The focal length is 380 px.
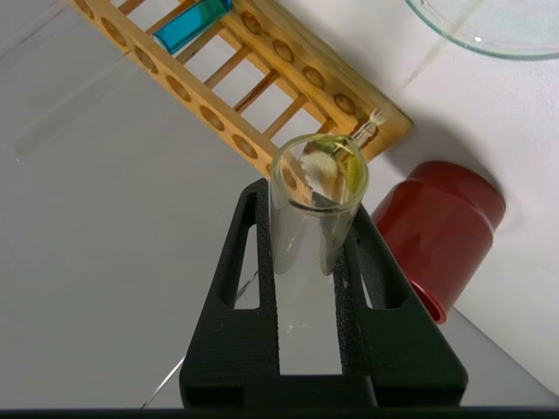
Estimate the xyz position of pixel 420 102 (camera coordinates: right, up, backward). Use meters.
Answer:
(0.088, 0.067, -0.235)

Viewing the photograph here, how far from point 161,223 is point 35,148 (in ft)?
0.537

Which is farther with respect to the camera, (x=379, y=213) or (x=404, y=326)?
(x=379, y=213)

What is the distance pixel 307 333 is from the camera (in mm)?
438

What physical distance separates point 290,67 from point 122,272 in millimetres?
283

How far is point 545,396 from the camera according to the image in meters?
0.483

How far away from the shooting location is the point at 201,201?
0.437 meters

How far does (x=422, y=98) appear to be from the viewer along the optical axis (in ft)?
0.760

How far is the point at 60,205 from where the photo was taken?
1.326 ft

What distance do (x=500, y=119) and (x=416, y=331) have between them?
6.87 inches

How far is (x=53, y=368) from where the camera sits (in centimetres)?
37.8

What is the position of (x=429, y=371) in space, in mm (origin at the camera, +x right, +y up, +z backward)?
(27, -29, -68)

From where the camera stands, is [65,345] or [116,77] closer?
[65,345]

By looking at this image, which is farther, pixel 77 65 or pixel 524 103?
pixel 77 65

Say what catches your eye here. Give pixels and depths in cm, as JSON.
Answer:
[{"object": "tube", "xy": [306, 233], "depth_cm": 9.8}]

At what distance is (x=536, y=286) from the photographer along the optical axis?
31.2 cm

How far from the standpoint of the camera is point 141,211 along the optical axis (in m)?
0.421
